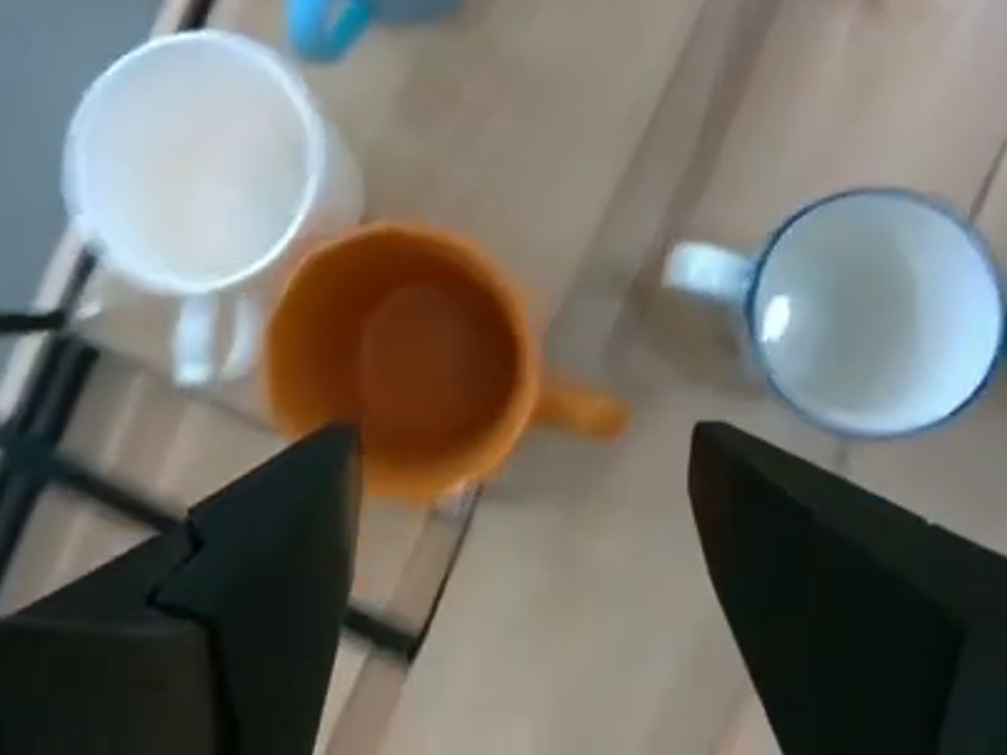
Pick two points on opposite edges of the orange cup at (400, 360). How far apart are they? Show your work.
Real size ≈ 8.8 cm
Edges: (306, 255), (496, 468)
Size in pixels = √((496 - 306)² + (468 - 255)²) = 285 px
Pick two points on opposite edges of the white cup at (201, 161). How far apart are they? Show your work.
Real size ≈ 8.9 cm
Edges: (143, 292), (255, 41)
Size in pixels = √((255 - 143)² + (292 - 41)²) = 275 px
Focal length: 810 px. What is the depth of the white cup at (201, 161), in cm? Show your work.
Depth = focal length · real size / size in pixels = 810 · 8.9 / 275 = 26.2 cm
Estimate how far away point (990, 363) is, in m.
0.270
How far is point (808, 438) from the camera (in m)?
0.374
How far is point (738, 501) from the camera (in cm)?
9.0
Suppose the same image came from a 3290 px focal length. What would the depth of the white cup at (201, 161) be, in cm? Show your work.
Depth = focal length · real size / size in pixels = 3290 · 8.9 / 275 = 106.5 cm
